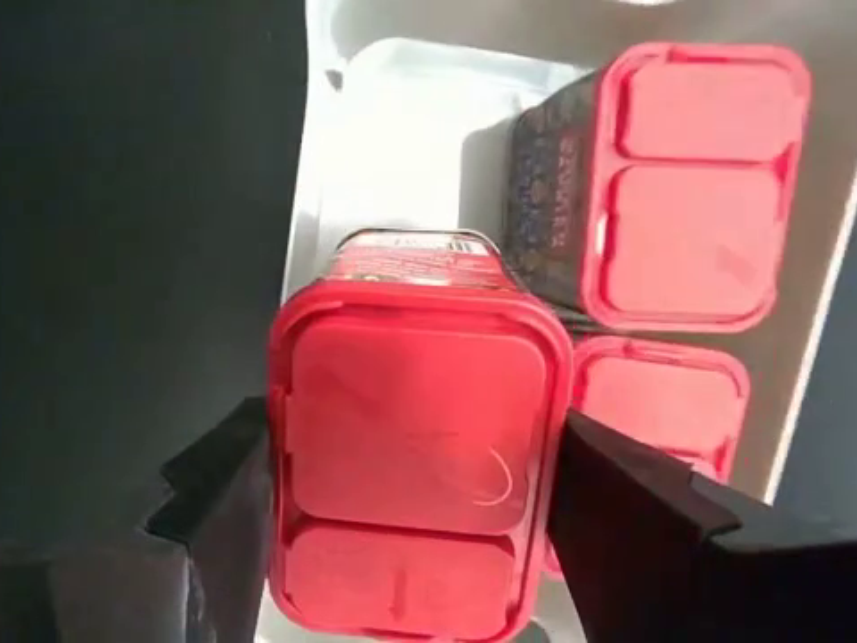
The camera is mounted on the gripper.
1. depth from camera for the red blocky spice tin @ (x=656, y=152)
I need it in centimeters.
13.9 cm
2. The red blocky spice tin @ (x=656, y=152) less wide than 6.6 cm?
no
